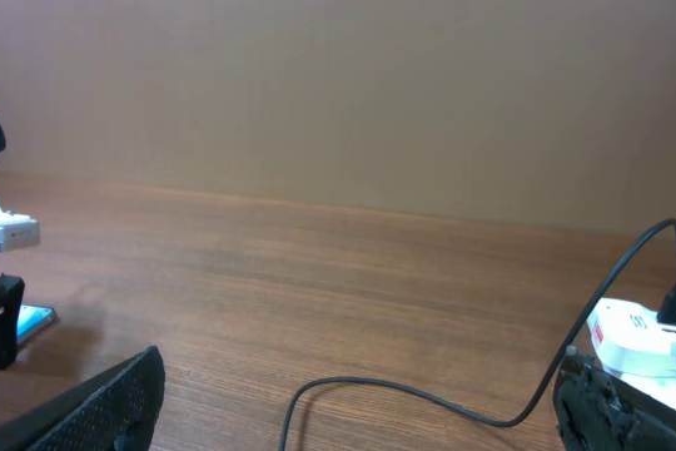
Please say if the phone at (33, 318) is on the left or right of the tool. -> Left
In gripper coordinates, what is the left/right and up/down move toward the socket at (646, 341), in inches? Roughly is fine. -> 8 inches to the right / 5 inches down
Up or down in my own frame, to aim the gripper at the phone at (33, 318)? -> Down
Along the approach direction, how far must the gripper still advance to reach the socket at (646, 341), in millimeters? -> Approx. 163 millimeters
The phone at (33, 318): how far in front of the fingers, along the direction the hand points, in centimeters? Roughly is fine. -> Approx. 24 centimeters
